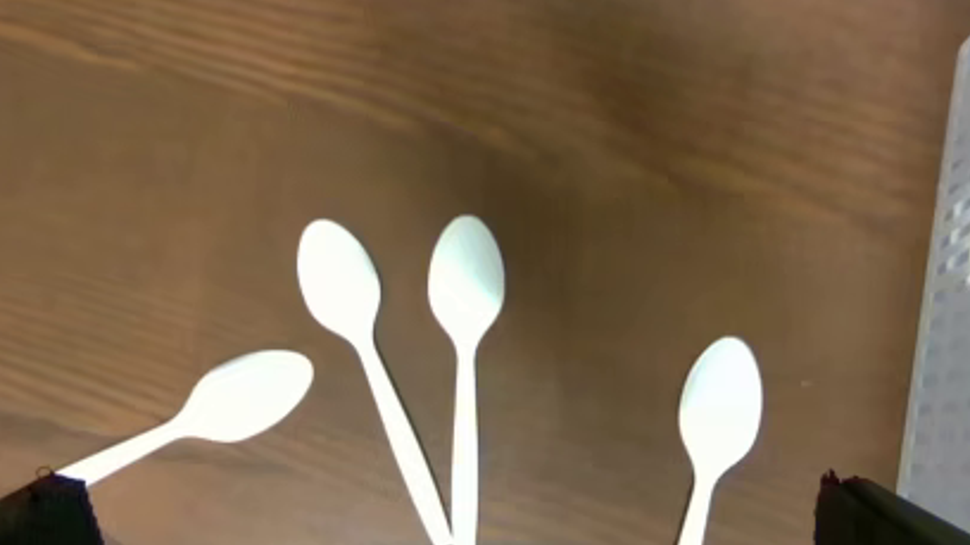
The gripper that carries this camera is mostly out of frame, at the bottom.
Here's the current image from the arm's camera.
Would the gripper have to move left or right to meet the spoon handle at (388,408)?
Should be left.
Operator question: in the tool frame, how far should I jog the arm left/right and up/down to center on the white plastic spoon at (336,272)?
Move 2.1 inches to the left and 4.3 inches down.
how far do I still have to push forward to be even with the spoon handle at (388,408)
It's 8.9 inches.
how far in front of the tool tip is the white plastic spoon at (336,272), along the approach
Something like 10.7 inches.
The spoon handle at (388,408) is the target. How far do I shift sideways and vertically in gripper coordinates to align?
The in-plane displacement from the gripper axis to the spoon handle at (388,408) amounts to 1.1 inches to the left and 6.3 inches down.
